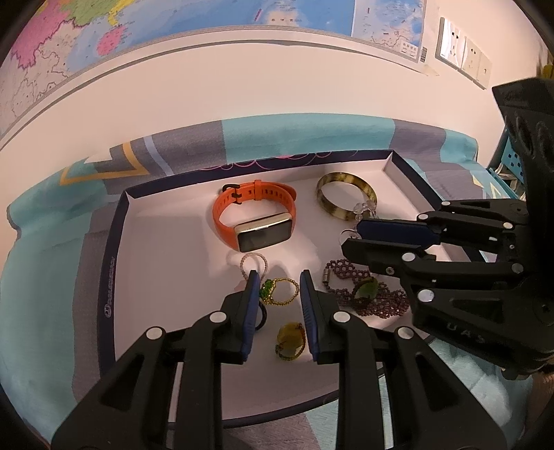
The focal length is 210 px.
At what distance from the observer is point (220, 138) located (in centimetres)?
22.0

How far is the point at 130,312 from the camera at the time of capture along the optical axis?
0.115m

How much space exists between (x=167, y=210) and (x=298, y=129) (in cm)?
17.6

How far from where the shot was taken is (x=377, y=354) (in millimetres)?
63

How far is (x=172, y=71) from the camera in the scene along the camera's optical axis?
16.2 cm

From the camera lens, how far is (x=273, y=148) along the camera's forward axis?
0.811 ft

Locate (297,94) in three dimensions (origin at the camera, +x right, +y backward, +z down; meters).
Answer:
(0.023, -0.225, -0.157)

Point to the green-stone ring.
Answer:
(278,291)

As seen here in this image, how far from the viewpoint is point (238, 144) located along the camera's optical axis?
0.757 ft

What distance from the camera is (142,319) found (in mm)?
115

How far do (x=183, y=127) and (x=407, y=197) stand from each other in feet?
0.890

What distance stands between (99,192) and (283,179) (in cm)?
23.9

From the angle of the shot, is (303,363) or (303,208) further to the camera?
(303,208)

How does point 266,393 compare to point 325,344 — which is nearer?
point 325,344

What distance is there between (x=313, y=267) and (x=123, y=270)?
146 mm

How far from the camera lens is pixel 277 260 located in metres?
0.155

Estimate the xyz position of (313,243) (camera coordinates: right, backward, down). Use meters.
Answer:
(0.028, -0.166, 0.016)

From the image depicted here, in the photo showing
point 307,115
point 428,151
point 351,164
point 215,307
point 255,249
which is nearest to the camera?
point 215,307
